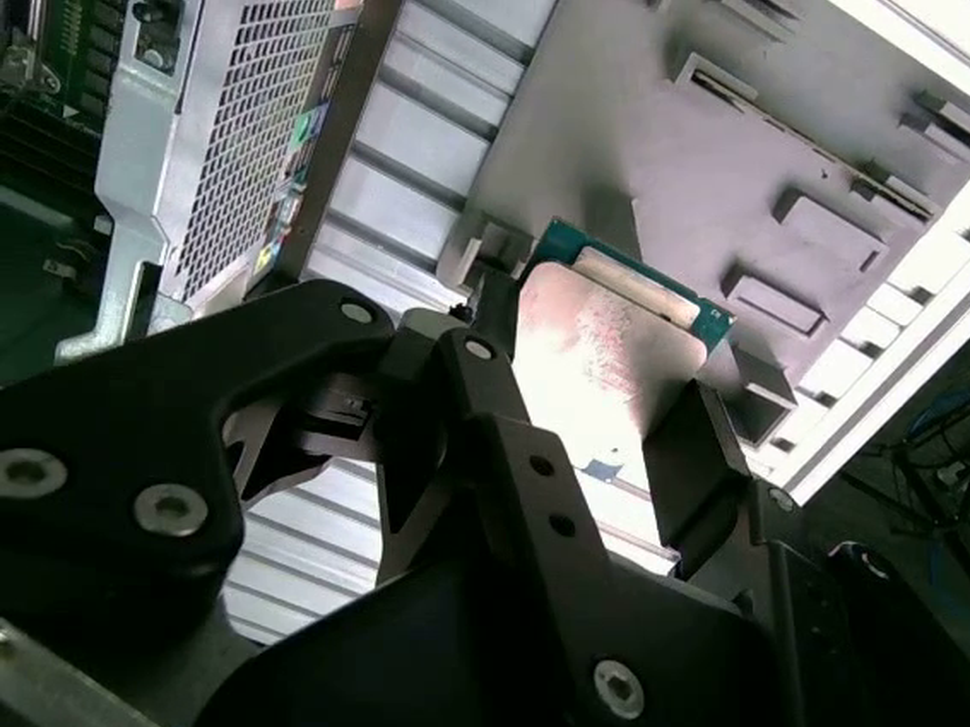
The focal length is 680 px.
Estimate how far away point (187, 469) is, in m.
0.070
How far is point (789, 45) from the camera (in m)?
0.306
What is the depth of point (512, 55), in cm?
32.0
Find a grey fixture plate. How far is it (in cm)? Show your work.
Pixel: (736, 166)
Endpoints: (522, 88), (896, 263)
Apparent size = √((896 - 522)² + (263 - 88)²) = 413 px
Physical size ≈ 21.5 cm
Distance = focal length · physical size / apparent size = 680 · 21.5 / 413 = 35.4 cm
